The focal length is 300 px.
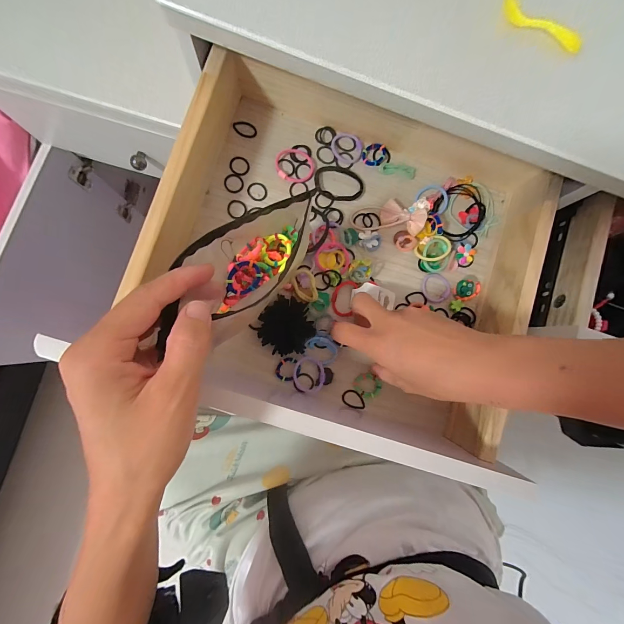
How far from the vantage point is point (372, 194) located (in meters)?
0.33

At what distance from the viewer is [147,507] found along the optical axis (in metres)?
0.16

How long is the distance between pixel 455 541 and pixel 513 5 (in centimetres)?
49.0

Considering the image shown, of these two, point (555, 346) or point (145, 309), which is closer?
point (145, 309)

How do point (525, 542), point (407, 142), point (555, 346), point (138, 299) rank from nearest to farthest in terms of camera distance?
1. point (138, 299)
2. point (555, 346)
3. point (407, 142)
4. point (525, 542)

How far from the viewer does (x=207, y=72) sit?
0.26 m

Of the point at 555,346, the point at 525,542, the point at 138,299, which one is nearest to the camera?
the point at 138,299

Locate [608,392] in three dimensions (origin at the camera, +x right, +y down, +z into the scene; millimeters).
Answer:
(172, 47, 175)

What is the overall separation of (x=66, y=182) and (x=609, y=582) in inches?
47.59

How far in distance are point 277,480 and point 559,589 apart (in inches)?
26.19

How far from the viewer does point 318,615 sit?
0.778 feet

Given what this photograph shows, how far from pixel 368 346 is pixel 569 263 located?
0.23m

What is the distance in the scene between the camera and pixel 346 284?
325mm

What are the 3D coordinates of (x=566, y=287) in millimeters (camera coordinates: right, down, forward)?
(252, -24, 298)

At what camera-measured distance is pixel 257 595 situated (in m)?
0.32

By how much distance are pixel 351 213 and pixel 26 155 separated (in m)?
0.54

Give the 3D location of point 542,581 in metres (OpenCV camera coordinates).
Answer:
(0.485, 0.568, 0.635)

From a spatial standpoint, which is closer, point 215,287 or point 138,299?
point 138,299

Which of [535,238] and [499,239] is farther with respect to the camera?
[499,239]

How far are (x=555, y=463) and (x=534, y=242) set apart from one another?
2.072ft

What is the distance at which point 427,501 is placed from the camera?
33.9cm

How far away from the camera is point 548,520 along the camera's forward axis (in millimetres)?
651

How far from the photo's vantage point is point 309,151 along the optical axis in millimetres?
330
